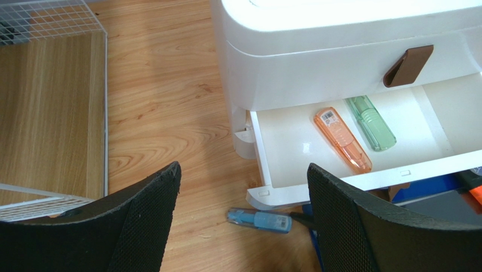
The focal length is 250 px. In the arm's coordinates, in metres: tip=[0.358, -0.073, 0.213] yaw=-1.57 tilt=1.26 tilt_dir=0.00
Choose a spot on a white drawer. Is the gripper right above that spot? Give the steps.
White drawer: pixel (430, 113)
Spot straight below the gripper: (244, 207)
Gap right in the picture ≈ 0.228 m
Gap up in the picture ≈ 0.103 m
Picture right, in the arm's axes = (cos(yaw), sin(yaw)) = (cos(-1.57), sin(-1.57)) = (0.001, -1.000)
Picture up, in the arm's axes = (-sin(yaw), cos(yaw)) = (1.000, 0.001)
Move = gap right × picture right + gap up × picture up = 0.228 × (0.001, -1.000) + 0.103 × (1.000, 0.001) = (0.103, -0.228) m
New position = tip + move = (0.358, -0.073) + (0.103, -0.228) = (0.461, -0.301) m
Length of the move = √(0.103² + (-0.228)²) = 0.250 m
Lined up (within 0.02 m)? 0.250 ≥ 0.02, so no
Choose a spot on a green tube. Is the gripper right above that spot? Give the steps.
Green tube: pixel (382, 140)
Spot straight below the gripper: (244, 207)
Gap right in the picture ≈ 0.154 m
Gap up in the picture ≈ 0.063 m
Picture right, in the arm's axes = (cos(yaw), sin(yaw)) = (cos(-1.57), sin(-1.57)) = (0.001, -1.000)
Picture up, in the arm's axes = (-sin(yaw), cos(yaw)) = (1.000, 0.001)
Move = gap right × picture right + gap up × picture up = 0.154 × (0.001, -1.000) + 0.063 × (1.000, 0.001) = (0.063, -0.154) m
New position = tip + move = (0.358, -0.073) + (0.063, -0.154) = (0.421, -0.227) m
Length of the move = √(0.063² + (-0.154)²) = 0.166 m
Lined up (within 0.02 m)? 0.166 ≥ 0.02, so no
